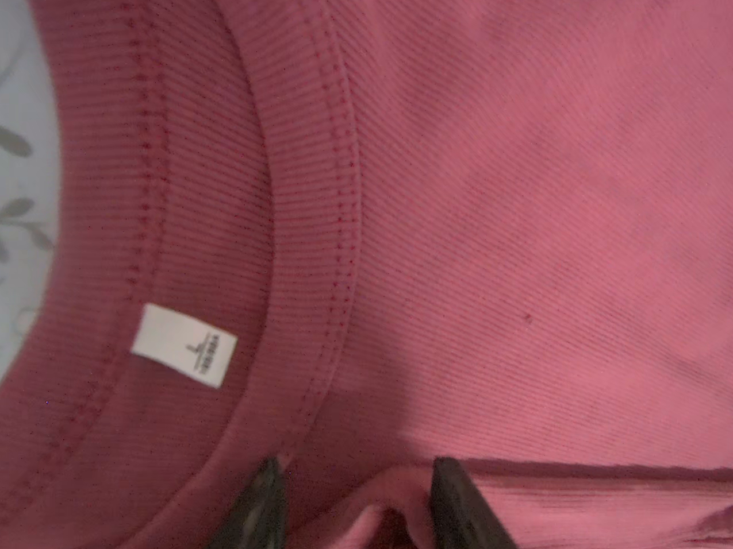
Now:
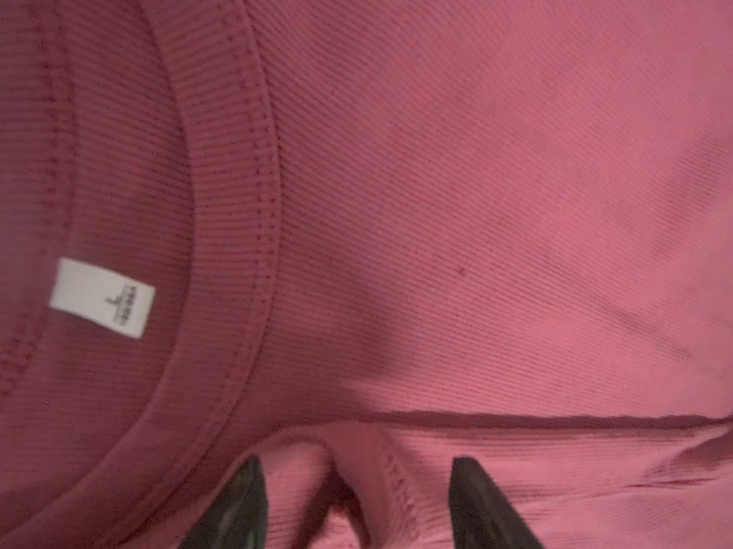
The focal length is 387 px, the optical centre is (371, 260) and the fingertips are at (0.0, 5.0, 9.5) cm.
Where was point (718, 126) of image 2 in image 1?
out of view
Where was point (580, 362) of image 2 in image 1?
[638, 412]
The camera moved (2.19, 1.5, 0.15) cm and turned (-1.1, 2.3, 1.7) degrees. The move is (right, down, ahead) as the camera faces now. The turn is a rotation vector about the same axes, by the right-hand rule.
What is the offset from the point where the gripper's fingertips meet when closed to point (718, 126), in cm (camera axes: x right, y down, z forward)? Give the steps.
Match in image 1: out of view, so can't triangulate
Depth ≈ 14.1 cm
Right of the camera ≈ 12.8 cm
Down from the camera ≈ -4.6 cm
Offset = (right, down, depth) - fingertips = (12.8, -4.6, 14.1) - (0.0, 5.0, 9.5) = (12.8, -9.6, 4.6) cm
Between the fingers? no
